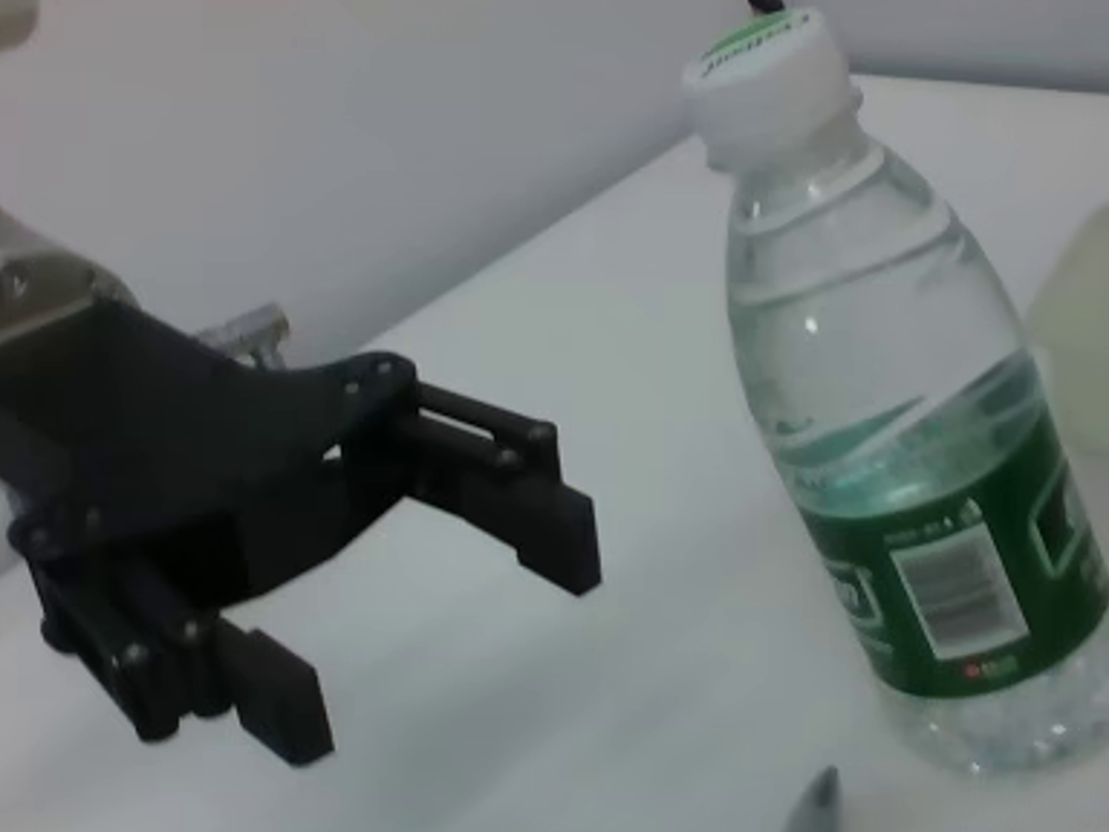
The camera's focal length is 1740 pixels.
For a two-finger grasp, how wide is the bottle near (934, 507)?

Approx. 5.8cm.

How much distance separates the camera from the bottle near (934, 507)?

Approx. 36.3cm.

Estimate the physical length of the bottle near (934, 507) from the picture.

Approx. 17.7cm.

